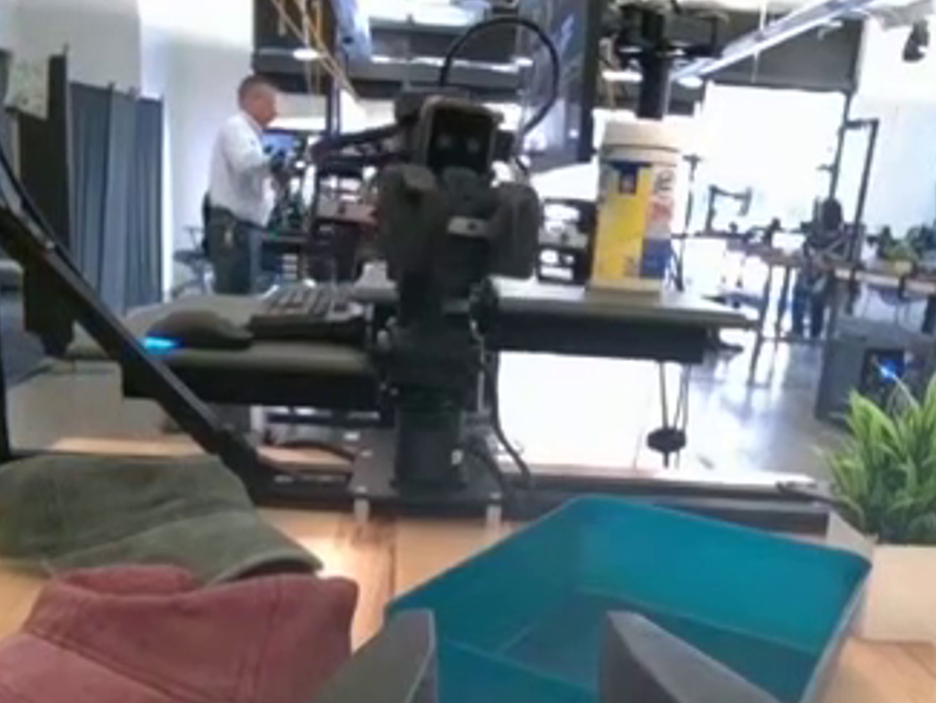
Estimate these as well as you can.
Tell me the gap between the fingertips and the maroon hat.
0.350 metres.

